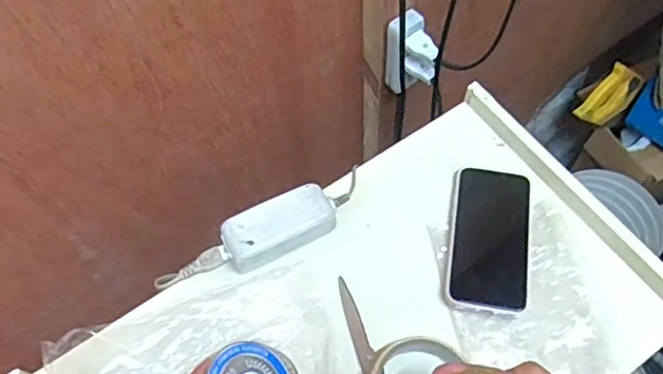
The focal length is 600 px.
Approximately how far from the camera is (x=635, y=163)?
1169 mm

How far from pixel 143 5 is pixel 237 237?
21.9 cm

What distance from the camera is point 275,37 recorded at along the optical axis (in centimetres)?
66.2

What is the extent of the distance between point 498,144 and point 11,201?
1.609 ft

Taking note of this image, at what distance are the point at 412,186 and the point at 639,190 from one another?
2.509ft

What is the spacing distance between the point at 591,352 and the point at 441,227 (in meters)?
0.167

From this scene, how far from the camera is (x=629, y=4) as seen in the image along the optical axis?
1.100 m

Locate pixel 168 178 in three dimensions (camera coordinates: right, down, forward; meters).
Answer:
(-0.196, -0.011, 0.724)

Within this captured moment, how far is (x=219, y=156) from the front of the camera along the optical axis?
2.489ft

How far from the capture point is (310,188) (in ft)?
1.869

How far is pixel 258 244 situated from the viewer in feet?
1.797

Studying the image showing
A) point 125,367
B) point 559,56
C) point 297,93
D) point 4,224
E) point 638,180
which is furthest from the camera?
point 638,180

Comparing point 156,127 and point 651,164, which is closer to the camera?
point 156,127

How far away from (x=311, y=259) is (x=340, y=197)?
69mm

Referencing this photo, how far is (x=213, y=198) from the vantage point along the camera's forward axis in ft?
2.676

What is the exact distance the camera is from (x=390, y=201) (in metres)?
0.593

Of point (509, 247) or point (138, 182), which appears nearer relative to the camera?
point (509, 247)

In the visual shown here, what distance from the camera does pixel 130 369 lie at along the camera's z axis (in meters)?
0.509

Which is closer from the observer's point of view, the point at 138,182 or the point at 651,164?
the point at 138,182

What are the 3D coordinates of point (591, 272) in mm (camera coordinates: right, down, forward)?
(235, 77, 544)

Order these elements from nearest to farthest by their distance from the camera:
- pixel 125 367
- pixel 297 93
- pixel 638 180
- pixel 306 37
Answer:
pixel 125 367, pixel 306 37, pixel 297 93, pixel 638 180

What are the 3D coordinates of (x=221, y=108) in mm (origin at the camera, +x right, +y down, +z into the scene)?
(-128, -91, 698)

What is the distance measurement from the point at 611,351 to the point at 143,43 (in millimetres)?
489
